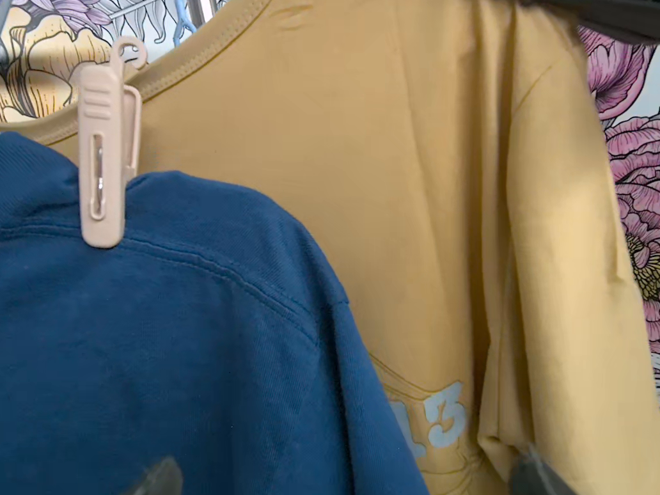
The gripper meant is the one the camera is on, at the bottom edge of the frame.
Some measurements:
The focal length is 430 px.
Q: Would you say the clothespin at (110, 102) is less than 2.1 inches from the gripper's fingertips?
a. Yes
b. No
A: b
